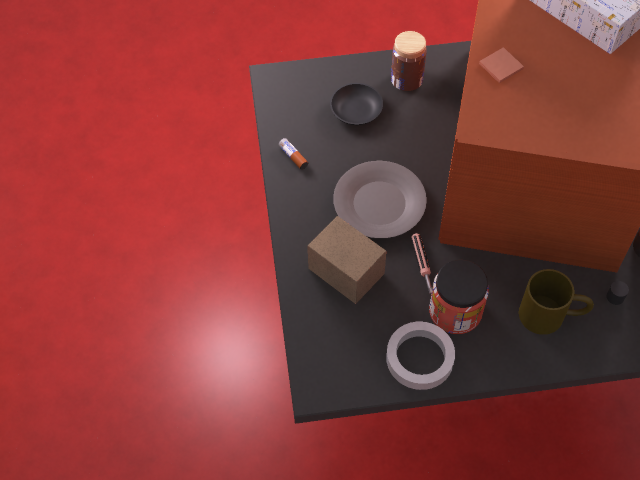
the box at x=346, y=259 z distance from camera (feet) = 5.1
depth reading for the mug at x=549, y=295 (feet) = 5.2
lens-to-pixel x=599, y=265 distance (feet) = 5.3
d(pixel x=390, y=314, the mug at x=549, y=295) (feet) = 0.8
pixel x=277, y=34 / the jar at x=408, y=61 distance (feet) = 3.4
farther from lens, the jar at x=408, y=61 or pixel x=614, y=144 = jar at x=408, y=61
